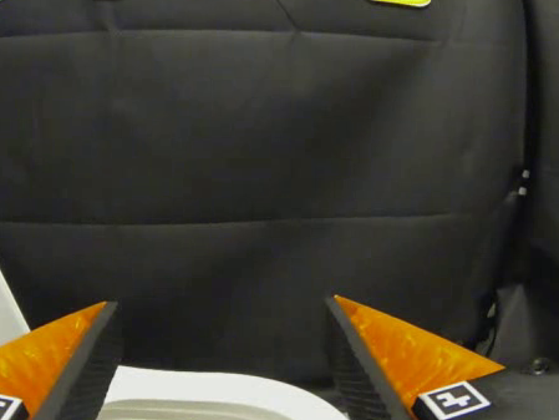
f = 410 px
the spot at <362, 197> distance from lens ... 772 mm
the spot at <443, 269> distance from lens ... 873 mm
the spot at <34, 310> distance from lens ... 686 mm
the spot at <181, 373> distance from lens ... 494 mm
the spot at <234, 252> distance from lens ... 744 mm
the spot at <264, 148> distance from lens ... 705 mm
